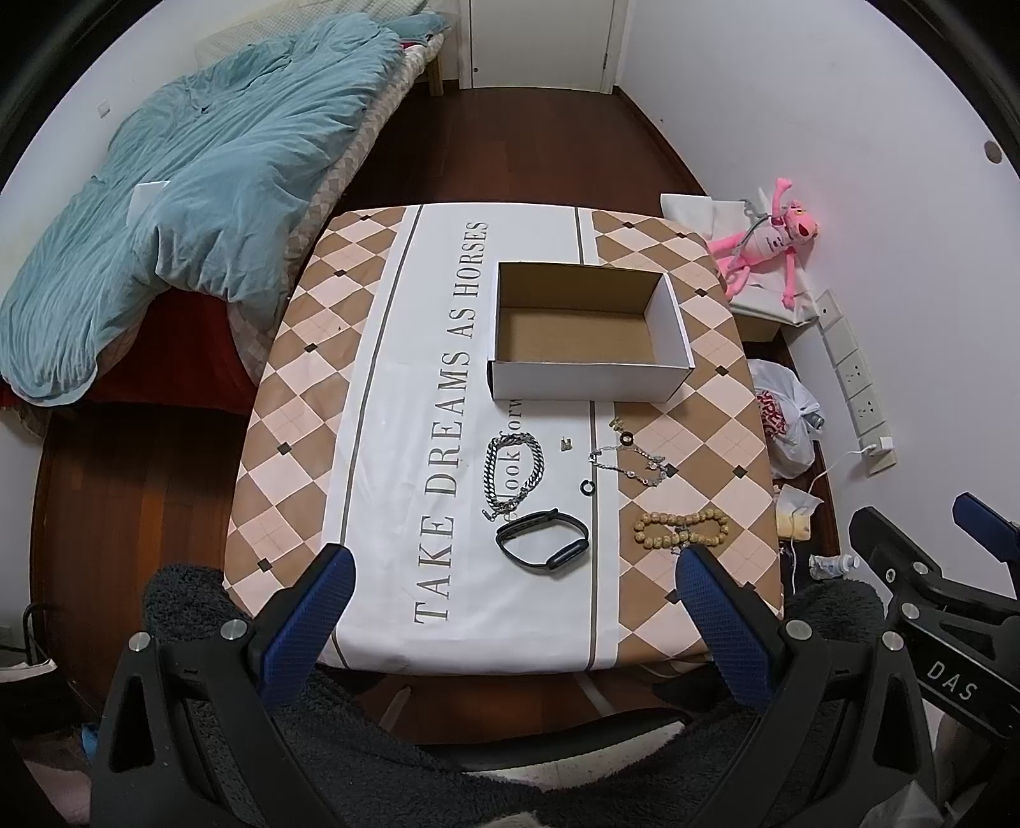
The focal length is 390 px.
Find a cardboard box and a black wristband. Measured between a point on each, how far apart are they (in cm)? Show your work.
Cardboard box: at (575, 332), depth ≈ 41.0 cm
Black wristband: at (554, 516), depth ≈ 33.4 cm
Difference in the image plane ≈ 18.4 cm
Depth difference = 41.0 - 33.4 = 7.6 cm
Distance = √(difference in the image plane² + depth difference²) = √(18.4² + 7.6²) = 19.9 cm
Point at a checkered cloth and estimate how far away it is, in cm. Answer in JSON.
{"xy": [713, 438], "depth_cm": 36.9}
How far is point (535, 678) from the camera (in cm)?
64.7
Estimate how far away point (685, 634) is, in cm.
29.7
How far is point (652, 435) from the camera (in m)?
0.369
